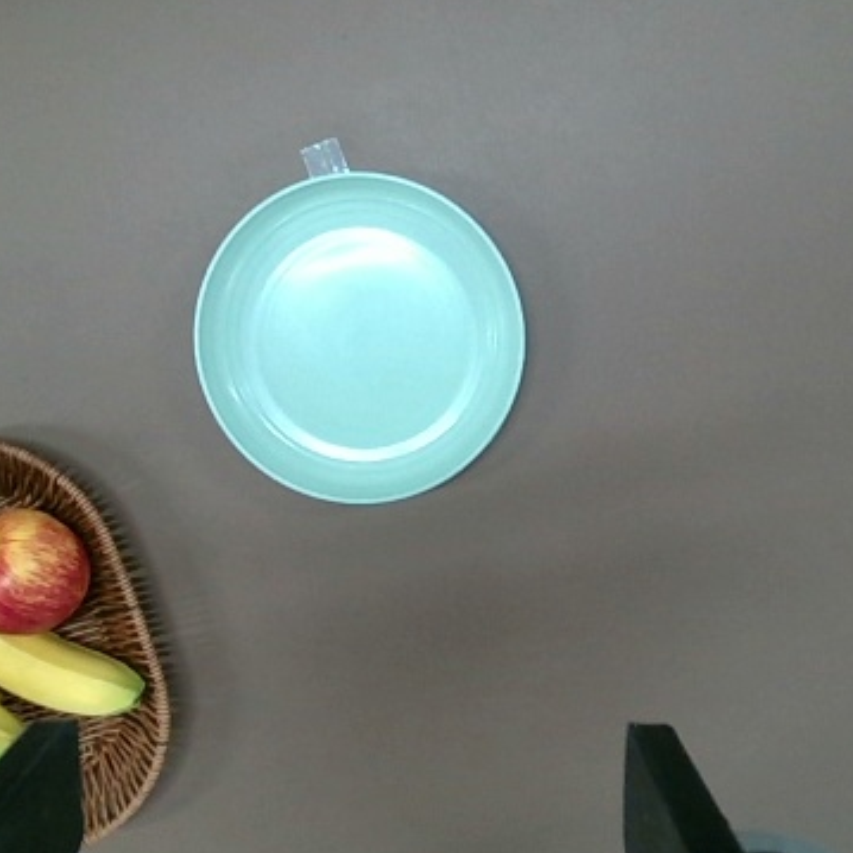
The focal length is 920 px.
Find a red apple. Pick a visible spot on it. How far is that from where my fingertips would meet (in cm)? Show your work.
Where the fingertips would meet: pixel (355, 743), depth ~ 16.4 cm
Red apple: pixel (17, 580), depth ~ 52.9 cm
Ahead = object depth - fingertip depth = 52.9 - 16.4 = 36.5 cm
Right of the fingertips ~ -21.8 cm
Down from the fingertips ~ 4.5 cm
Total distance = sqrt(ahead**2 + right**2 + down**2) = sqrt(36.5**2 + (-21.8)**2 + 4.5**2) = 42.8 cm
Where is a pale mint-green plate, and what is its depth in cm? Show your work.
Location: (362, 343)
Opposite edges: (359, 172), (359, 502)
Span in the image = 502 - 172 = 330 px
Real span ~ 19.8 cm
Distance from the camera = focal length * real span / span in the image = 920 * 19.8 / 330 = 55.2 cm
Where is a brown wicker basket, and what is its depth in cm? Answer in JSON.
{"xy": [124, 747], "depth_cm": 59.9}
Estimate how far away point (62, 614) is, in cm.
55.1
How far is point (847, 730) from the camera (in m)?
0.582
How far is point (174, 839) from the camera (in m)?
0.619
